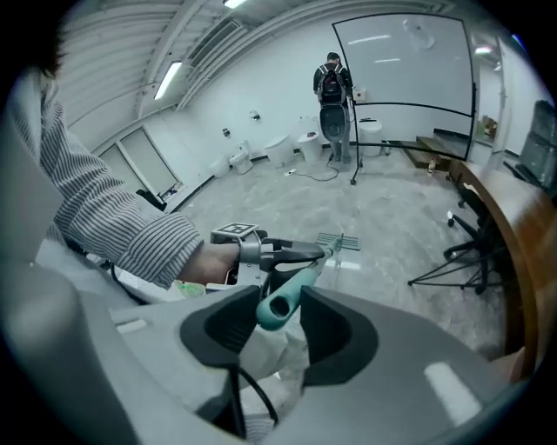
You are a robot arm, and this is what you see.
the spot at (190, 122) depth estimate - 311cm
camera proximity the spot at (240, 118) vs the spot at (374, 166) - the spot at (374, 166)
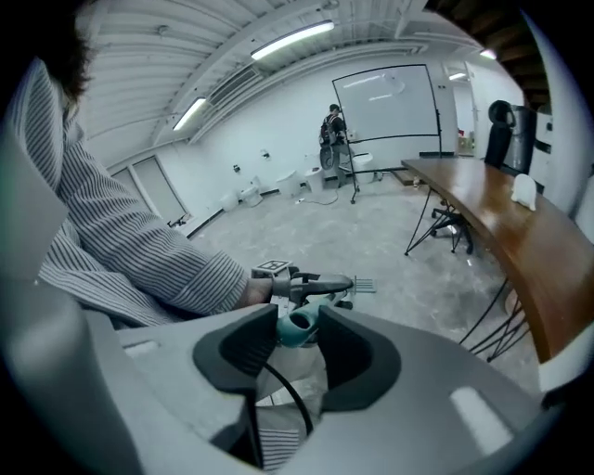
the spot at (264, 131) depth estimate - 301cm
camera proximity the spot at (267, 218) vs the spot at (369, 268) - the spot at (369, 268)
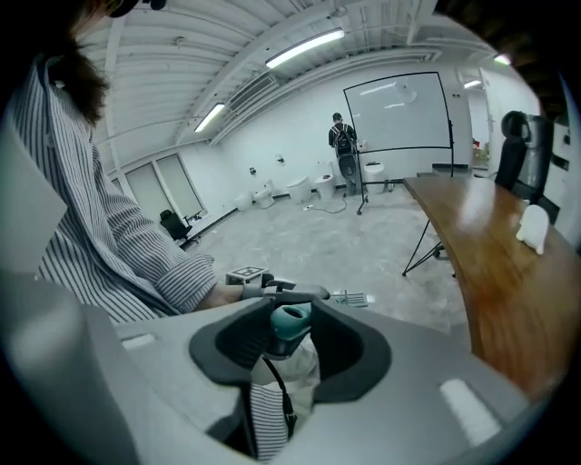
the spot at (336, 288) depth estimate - 105cm
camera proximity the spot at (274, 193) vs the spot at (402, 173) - the spot at (402, 173)
